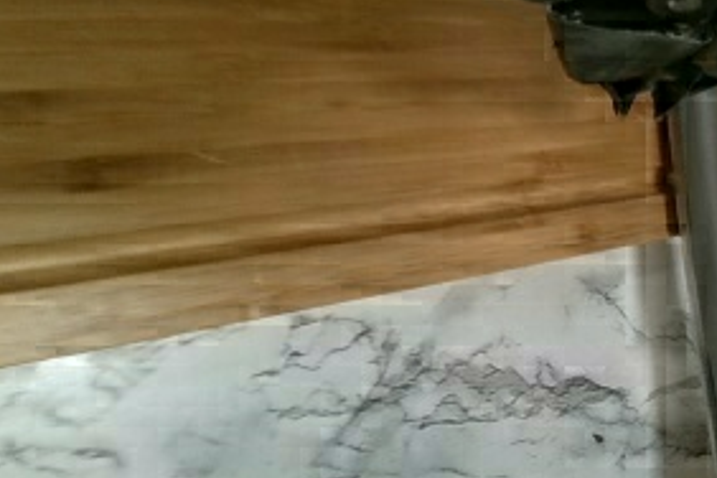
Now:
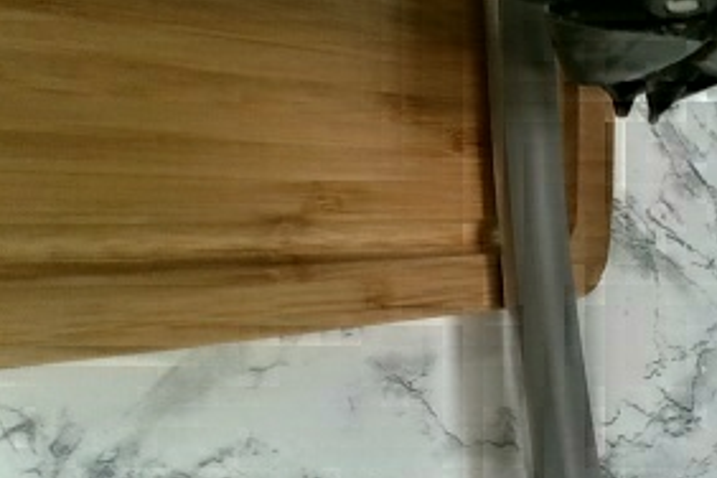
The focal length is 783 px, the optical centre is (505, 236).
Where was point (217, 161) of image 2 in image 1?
[479, 144]
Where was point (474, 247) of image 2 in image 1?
[654, 189]
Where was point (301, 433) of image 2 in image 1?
[535, 332]
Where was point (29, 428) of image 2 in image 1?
[369, 333]
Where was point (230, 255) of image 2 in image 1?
[491, 211]
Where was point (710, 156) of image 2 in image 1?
out of view
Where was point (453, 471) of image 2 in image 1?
[641, 358]
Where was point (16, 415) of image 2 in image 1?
[360, 325]
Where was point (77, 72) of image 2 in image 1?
[390, 91]
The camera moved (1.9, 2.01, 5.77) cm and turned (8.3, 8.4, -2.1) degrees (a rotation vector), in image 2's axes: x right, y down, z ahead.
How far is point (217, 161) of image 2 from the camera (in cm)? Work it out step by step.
Same point in image 1: (479, 144)
Lens distortion: small
Without the rotation = (479, 144) rotated by (-8.3, -8.4, 2.1) degrees = (364, 254)
Shift in x = 364 - 217 = 147 px
Pixels from centre = 364 - 505 = -141 px
Depth = (focal length * move right - pixels from centre * move ahead) / shift = (783 * 1.9 - (-141) * 5.77) / 147 = (1487.7 - (-813.57)) / 147 = 2301.27 / 147 = 15.7 cm
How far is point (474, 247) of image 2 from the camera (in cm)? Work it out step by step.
Same point in image 1: (654, 189)
Lens distortion: small
Without the rotation = (654, 189) rotated by (-8.3, -8.4, 2.1) degrees = (537, 306)
Shift in x = 537 - 474 = 63 px
Pixels from centre = 537 - 505 = 32 px
Depth = (focal length * move right - pixels from centre * move ahead) / shift = (783 * 1.9 - 32 * 5.77) / 63 = (1487.7 - 184.64) / 63 = 1303.06 / 63 = 20.7 cm
